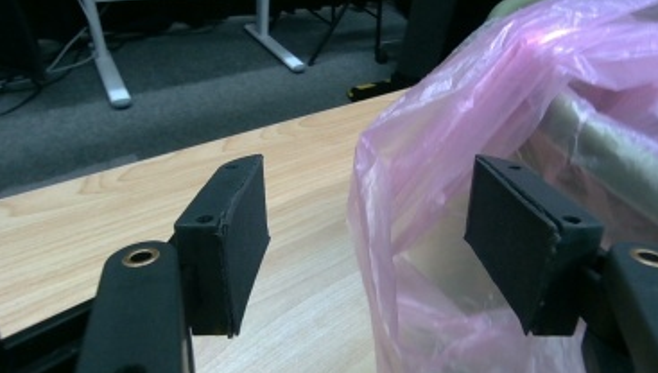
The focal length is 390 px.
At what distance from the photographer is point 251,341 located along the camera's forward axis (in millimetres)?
243

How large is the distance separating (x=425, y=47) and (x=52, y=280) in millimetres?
1484

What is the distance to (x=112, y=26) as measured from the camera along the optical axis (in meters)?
1.691

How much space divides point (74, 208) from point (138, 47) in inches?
67.52

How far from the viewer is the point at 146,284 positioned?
6.3 cm

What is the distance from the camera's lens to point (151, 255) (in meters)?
0.071

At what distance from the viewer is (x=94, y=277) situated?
261mm

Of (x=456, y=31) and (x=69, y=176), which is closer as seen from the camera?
(x=69, y=176)

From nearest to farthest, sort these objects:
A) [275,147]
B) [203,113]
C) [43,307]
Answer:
[43,307]
[275,147]
[203,113]

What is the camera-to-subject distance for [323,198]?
34.3 cm

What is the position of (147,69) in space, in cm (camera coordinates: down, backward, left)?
(-49.3, -163.1, 75.8)

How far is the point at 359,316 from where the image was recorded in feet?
0.871

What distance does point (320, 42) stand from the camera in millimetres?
2034

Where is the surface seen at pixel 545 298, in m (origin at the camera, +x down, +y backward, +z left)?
(0.022, -0.074, -0.042)

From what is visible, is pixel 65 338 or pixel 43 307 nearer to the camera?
pixel 65 338

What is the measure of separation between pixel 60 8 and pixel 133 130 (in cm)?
64.1

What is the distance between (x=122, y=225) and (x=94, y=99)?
1.389 m

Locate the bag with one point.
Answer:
(495, 99)
